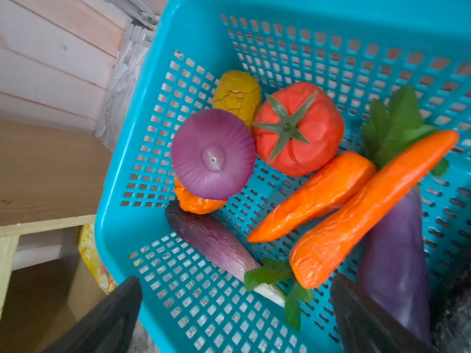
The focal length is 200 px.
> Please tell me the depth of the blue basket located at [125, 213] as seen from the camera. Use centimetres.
22.5
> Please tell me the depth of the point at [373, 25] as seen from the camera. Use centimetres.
10.1
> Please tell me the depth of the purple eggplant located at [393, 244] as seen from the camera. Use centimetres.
14.5
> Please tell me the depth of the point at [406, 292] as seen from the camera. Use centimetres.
13.8
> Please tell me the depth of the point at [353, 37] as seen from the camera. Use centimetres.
11.4
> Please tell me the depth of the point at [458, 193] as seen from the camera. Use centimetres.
15.6
